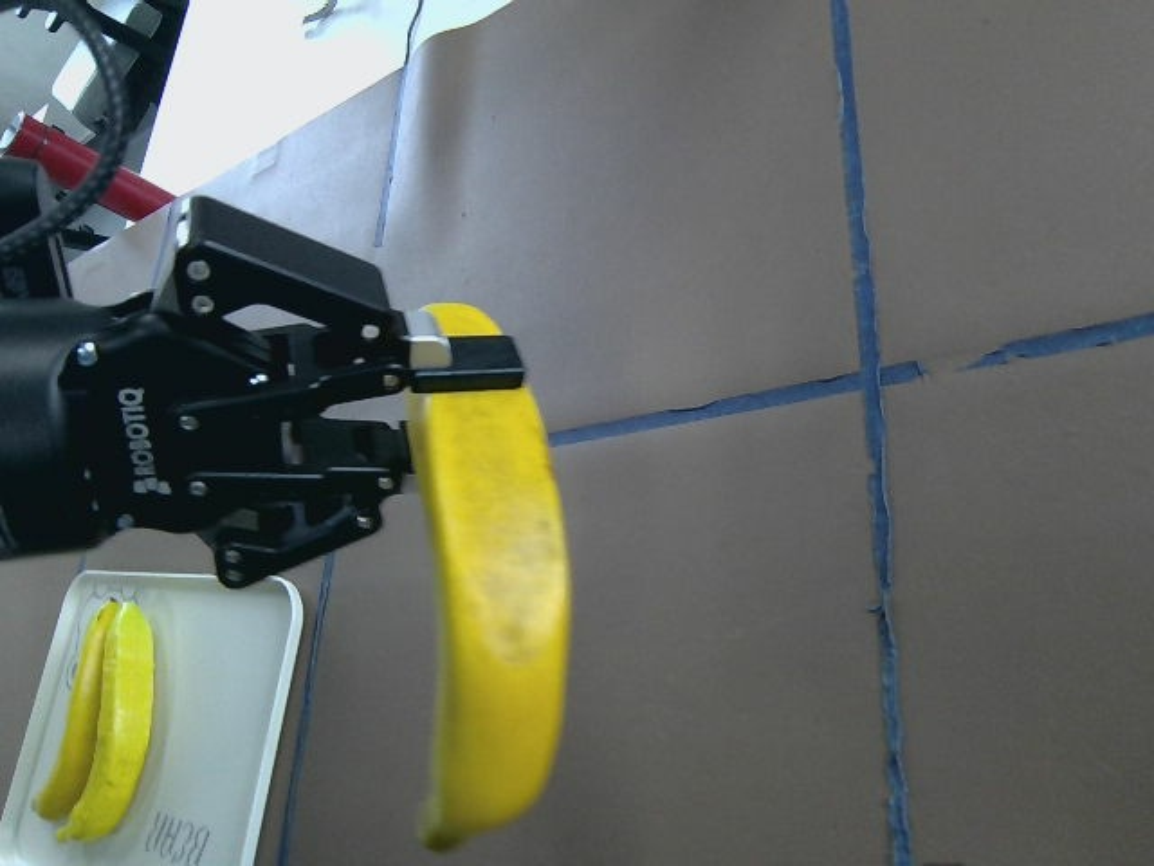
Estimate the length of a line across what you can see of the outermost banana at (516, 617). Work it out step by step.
Actual span ≈ 3.6 cm
Endpoints: (441, 620), (569, 616)
Span in pixels = sqrt((569 - 441)^2 + (620 - 616)^2) = 128 px
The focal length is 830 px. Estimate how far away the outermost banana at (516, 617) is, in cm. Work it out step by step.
Distance = focal length * actual span / span in pixels = 830 * 3.6 / 128 = 23.3 cm
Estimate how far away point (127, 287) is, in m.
1.001
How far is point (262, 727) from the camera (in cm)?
59.7
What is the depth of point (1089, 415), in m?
0.347
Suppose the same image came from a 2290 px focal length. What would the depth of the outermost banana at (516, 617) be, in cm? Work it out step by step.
Distance = focal length * actual span / span in pixels = 2290 * 3.6 / 128 = 64.4 cm
